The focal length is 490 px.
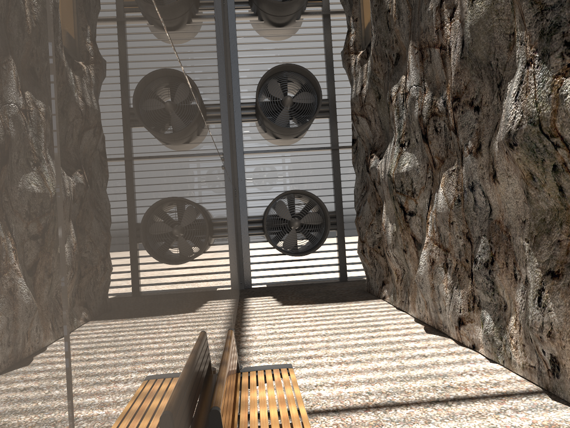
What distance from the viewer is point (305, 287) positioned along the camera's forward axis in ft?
41.1

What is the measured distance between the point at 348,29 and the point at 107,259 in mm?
10829

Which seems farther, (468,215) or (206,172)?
(468,215)

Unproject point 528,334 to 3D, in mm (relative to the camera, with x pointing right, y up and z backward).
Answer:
(2230, -1104, -4520)

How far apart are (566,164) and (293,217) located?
9.18 m

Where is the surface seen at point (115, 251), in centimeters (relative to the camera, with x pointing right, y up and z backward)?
(-41, -9, -118)

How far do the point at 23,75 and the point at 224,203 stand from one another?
595 centimetres

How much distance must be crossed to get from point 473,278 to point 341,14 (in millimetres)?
9767

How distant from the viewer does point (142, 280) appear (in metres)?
1.46

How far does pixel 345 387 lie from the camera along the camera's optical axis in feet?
15.8

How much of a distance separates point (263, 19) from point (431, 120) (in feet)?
26.0

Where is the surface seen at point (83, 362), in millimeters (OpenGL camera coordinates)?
(-376, -277, -922)

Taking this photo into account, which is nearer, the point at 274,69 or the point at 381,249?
the point at 381,249

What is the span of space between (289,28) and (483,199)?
30.9 feet

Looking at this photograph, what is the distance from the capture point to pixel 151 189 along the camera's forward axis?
166cm

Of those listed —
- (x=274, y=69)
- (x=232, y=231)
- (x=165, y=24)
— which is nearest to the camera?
(x=165, y=24)

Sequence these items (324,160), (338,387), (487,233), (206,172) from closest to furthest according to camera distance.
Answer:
(206,172)
(338,387)
(487,233)
(324,160)

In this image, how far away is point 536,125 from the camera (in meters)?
4.00

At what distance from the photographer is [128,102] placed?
1410mm

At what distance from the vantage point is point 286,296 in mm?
11095

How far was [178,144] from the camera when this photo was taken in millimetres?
2415

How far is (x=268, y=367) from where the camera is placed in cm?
408

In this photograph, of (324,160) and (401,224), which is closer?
(401,224)
